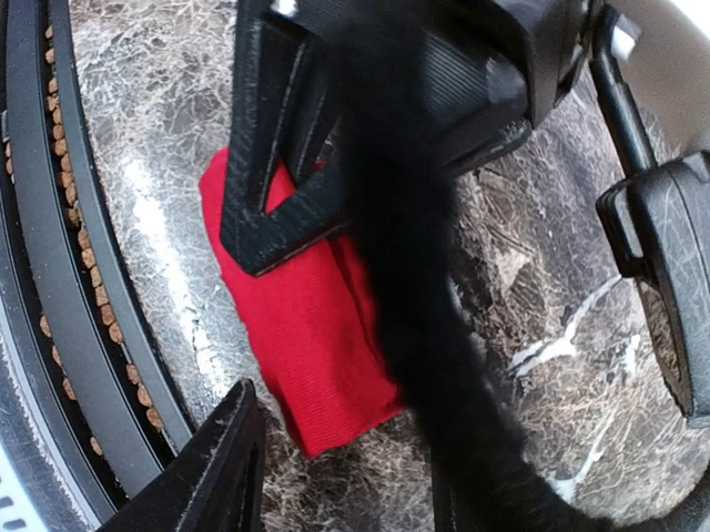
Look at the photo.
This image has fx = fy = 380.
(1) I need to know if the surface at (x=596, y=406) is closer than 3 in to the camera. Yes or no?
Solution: No
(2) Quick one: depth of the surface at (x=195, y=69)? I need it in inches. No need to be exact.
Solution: 5
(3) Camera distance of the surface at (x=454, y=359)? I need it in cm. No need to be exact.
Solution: 13
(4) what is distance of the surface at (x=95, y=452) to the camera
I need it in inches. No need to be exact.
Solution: 4
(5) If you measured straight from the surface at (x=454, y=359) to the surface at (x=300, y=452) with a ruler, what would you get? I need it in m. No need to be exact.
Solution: 0.06
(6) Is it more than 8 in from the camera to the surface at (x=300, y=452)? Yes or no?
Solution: No
